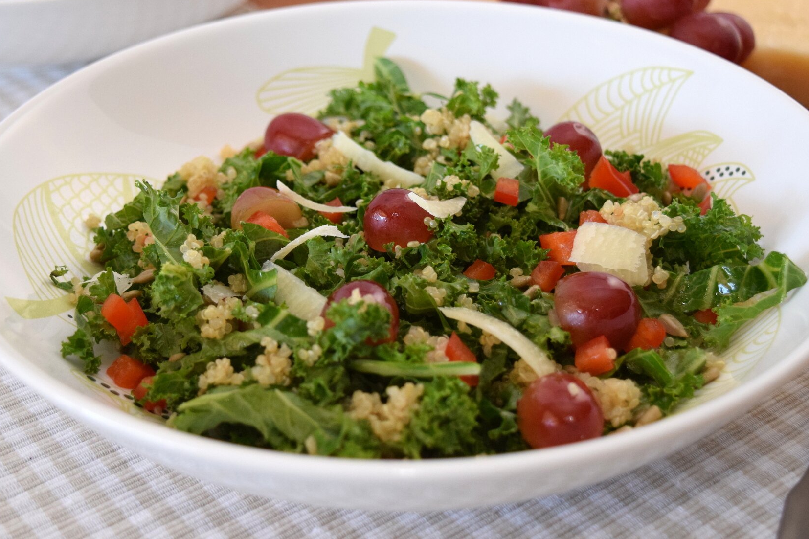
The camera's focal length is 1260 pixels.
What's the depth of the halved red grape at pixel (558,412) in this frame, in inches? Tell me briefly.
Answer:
About 11.2 inches.
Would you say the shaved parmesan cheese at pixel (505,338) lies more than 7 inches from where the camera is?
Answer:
Yep.
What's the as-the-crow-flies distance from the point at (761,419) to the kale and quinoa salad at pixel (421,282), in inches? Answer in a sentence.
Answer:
I'd say 3.8 inches.
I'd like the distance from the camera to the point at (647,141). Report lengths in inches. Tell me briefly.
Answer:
Looks like 16.0 inches.
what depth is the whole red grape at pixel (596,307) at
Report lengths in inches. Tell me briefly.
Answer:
Estimated at 12.3 inches.
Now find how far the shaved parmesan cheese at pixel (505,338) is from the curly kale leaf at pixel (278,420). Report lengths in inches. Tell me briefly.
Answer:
About 2.3 inches apart.
